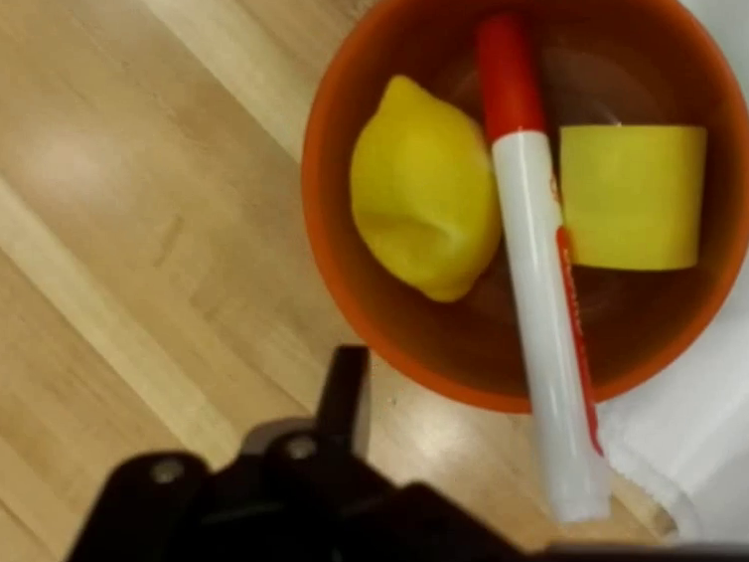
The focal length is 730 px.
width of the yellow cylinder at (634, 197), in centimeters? 4 centimeters.
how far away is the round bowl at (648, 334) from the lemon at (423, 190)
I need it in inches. 3 inches.
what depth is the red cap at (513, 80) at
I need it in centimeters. 20 centimeters.
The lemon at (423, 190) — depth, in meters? 0.20 meters.
